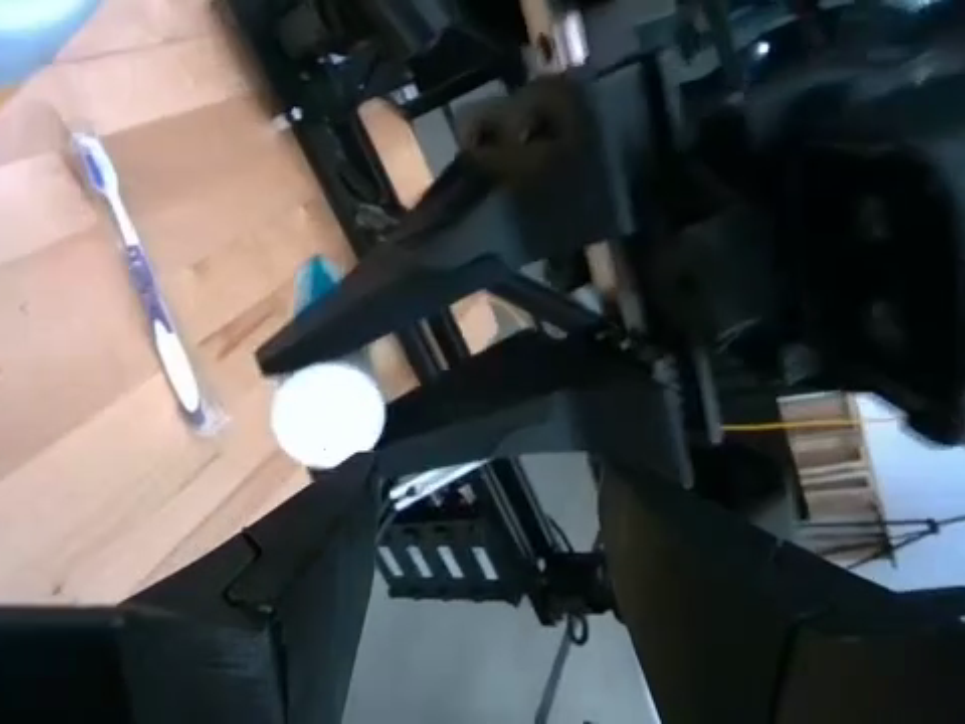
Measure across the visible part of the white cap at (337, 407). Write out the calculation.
True size ≈ 2.2 cm
Endpoints: (276, 437), (378, 389)
Size in the image = √((378 − 276)² + (437 − 389)²) = 113 px
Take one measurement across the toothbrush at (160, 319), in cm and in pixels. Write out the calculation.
True size ≈ 19.9 cm
Endpoints: (79, 133), (210, 431)
Size in the image = √((210 − 79)² + (431 − 133)²) = 326 px
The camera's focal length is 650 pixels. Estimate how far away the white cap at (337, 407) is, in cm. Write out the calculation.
Depth = focal length × true size ÷ size in the image = 650 × 2.2 ÷ 113 = 12.7 cm
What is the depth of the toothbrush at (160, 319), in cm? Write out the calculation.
Depth = focal length × true size ÷ size in the image = 650 × 19.9 ÷ 326 = 39.7 cm
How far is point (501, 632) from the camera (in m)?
2.079
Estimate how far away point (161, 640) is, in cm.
3.8
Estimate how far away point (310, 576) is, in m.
0.066
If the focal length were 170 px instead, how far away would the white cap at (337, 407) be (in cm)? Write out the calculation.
Depth = focal length × true size ÷ size in the image = 170 × 2.2 ÷ 113 = 3.3 cm
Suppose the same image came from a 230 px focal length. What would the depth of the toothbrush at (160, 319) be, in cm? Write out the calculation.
Depth = focal length × true size ÷ size in the image = 230 × 19.9 ÷ 326 = 14.0 cm
